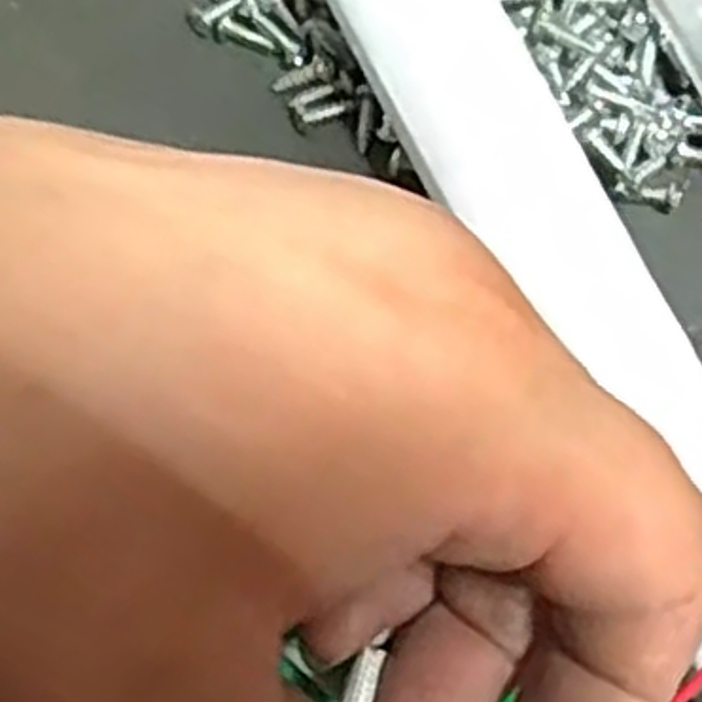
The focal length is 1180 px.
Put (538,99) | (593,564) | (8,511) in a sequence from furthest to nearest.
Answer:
(538,99)
(593,564)
(8,511)

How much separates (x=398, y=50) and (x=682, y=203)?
0.063m

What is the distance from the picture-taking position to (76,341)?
0.112m

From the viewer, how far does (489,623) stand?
0.532ft

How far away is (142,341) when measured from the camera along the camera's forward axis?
11.3 cm

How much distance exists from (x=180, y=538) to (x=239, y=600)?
0.42 inches

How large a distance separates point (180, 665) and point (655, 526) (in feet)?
0.177

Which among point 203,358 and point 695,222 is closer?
point 203,358

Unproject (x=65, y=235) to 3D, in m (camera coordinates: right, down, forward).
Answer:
(-0.028, -0.011, 0.117)

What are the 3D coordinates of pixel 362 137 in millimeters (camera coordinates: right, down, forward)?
(2, -43, 235)

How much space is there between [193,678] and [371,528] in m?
0.023

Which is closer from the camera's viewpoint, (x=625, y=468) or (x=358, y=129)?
(x=625, y=468)

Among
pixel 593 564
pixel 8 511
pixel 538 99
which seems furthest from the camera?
pixel 538 99

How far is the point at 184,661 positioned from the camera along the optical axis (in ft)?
0.390

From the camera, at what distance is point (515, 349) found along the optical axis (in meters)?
0.125

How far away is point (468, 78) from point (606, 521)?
0.107 meters

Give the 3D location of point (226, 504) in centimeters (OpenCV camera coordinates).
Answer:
(-1.2, 1.5, 11.4)

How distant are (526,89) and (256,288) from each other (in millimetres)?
114

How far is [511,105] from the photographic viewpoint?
0.213 metres

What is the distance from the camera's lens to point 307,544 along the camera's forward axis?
0.119 m

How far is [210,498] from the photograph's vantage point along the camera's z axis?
0.373ft

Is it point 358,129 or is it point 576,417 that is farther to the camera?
point 358,129

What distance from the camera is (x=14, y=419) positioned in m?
0.109
